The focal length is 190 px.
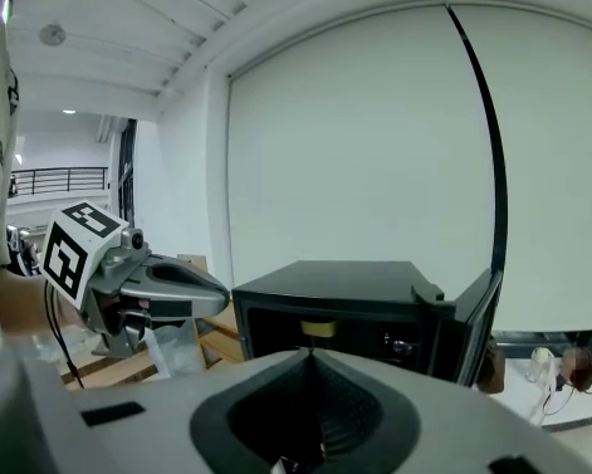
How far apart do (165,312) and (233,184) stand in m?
1.574

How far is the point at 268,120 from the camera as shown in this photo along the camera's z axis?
4.412 feet

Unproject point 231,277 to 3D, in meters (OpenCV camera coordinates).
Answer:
(-0.563, 0.344, 1.596)

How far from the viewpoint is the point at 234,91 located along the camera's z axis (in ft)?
5.120

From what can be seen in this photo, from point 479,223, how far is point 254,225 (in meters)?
1.435

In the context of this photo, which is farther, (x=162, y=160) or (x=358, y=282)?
(x=162, y=160)

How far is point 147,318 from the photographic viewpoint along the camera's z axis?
0.152m

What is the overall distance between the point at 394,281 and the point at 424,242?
2.216 feet

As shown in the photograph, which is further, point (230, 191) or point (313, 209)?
point (230, 191)

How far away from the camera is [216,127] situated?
1.538 m

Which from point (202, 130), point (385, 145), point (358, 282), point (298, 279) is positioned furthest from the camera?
point (202, 130)

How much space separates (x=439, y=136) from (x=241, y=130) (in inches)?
56.51

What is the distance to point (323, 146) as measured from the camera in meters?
1.119

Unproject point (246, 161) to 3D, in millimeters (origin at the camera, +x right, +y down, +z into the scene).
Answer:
(-394, -606, 1476)

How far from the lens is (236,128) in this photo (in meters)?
1.540

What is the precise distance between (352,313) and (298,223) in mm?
997

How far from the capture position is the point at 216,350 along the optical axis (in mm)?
1105

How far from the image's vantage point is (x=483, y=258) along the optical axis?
27.45 inches

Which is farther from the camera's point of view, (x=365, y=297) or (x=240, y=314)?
(x=240, y=314)

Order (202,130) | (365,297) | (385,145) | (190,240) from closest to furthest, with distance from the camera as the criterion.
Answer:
(365,297)
(385,145)
(202,130)
(190,240)

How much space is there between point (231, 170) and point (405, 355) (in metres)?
1.703

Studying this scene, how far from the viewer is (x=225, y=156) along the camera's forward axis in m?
1.601

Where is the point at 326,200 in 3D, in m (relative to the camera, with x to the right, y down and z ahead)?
(0.181, -0.222, 1.136)
